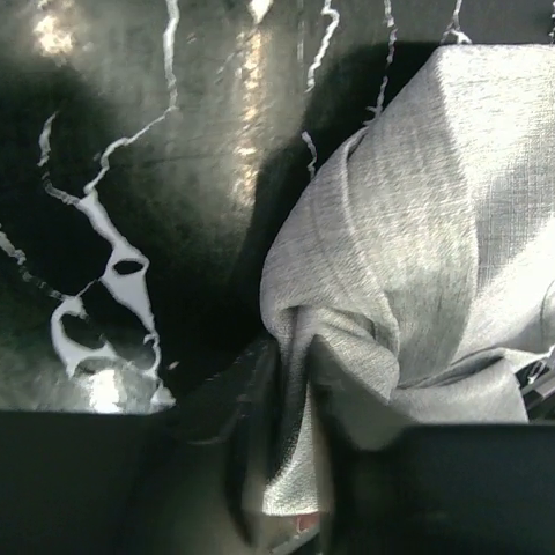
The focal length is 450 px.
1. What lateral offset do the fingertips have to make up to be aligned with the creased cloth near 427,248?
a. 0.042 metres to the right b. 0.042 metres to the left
a.
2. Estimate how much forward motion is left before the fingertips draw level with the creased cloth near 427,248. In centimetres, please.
1.5 centimetres
